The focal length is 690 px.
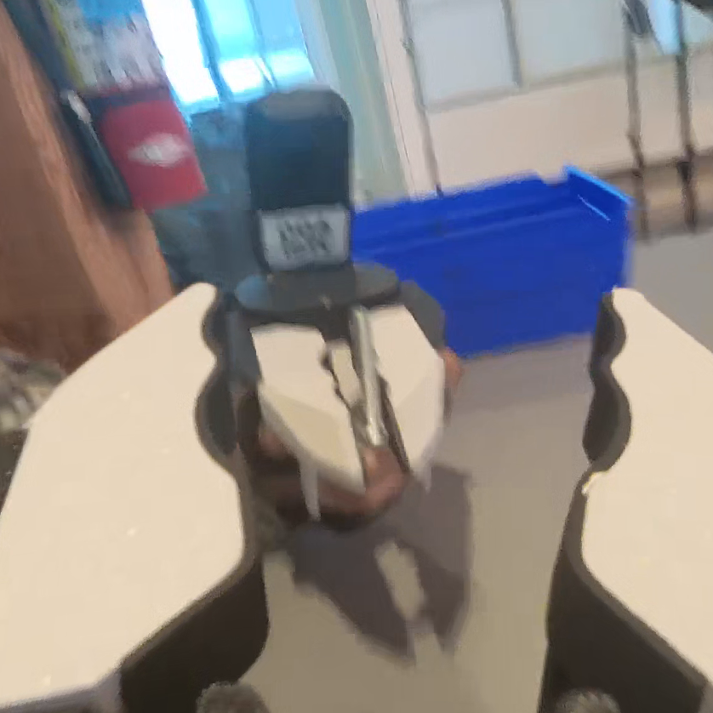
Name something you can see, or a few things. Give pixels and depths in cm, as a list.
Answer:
- blue bin (499, 256): 49.2 cm

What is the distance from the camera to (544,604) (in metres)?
0.282

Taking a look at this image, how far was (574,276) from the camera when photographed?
49.7cm

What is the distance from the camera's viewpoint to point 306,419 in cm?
22.4

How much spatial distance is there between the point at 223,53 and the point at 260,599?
5.020 metres

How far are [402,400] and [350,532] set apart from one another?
15.6 cm

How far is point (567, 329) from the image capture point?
520 mm

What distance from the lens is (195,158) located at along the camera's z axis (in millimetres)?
841

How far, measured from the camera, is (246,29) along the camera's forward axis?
14.947 feet

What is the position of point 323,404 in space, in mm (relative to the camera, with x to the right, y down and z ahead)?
(-9, 15, 226)

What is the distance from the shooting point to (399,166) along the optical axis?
477.9cm

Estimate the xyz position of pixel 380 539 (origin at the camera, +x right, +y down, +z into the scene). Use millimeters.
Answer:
(15, 92, 350)

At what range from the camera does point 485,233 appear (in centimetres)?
48.3
